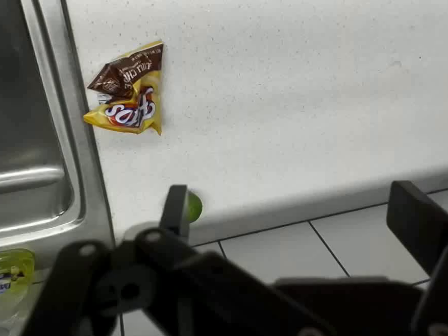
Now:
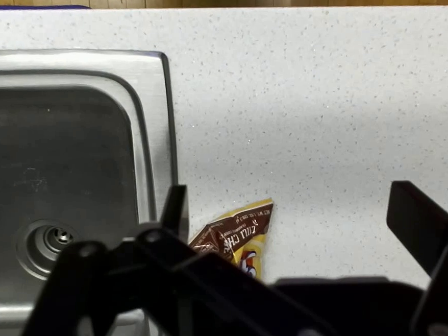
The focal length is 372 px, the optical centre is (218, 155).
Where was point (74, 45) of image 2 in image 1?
out of view
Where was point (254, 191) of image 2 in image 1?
[145, 33]
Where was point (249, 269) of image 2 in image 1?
[149, 103]
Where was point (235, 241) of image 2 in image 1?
[133, 74]
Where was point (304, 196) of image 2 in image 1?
[190, 36]
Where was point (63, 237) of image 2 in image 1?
out of view
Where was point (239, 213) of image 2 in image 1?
[134, 53]
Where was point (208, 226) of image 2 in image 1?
[108, 65]
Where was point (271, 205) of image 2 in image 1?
[161, 45]
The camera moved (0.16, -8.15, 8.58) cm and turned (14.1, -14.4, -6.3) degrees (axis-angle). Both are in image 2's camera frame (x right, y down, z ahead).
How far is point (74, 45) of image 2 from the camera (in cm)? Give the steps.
In image 1: out of view, so can't triangulate
Depth: about 39.1 cm
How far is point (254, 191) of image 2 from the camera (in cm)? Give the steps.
In image 1: (145, 33)
Lens distortion: small
Without the rotation = (145, 33) rotated by (-14.1, 14.4, 6.3) degrees = (249, 128)
Shift in y = 128 - 191 = -63 px
Pixels from centre = 128 - 155 = -27 px
Depth = (focal length * move down - pixels from centre * move ahead) / shift = (372 * (-8.15) - (-27) * 8.58) / (-63) = (-3031.8 - (-231.66)) / (-63) = -2800.14 / (-63) = 44.4 cm
